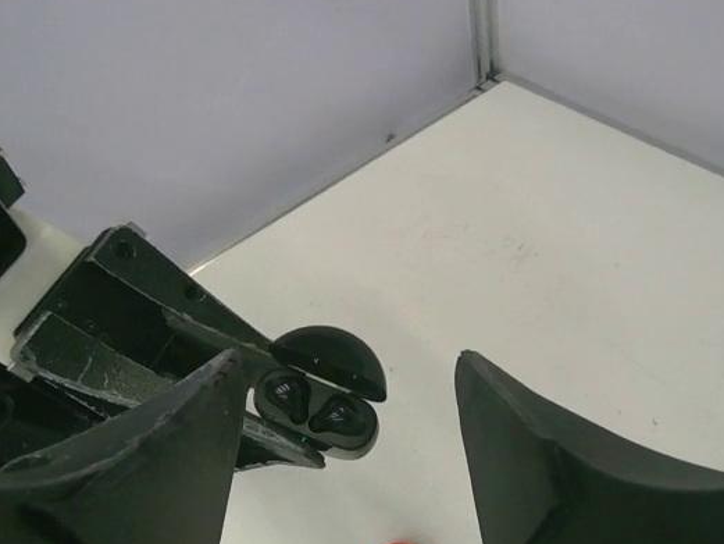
How far does the camera sit from the surface at <152, 114>?
Around 0.656 m.
How far is the surface at <367, 157> from where the picture was taken?
Around 0.863 m.
I want to know how far the surface at <150, 123> is from the camera.
Around 0.660 m.
Can you tell how far the surface at <146, 267> is from the camera?
Around 0.225 m.
Can you tell how far the surface at <480, 398> is from the camera?
Around 0.124 m.
Where along the depth axis is the surface at <642, 433>, counting from the camera?
Around 0.443 m.
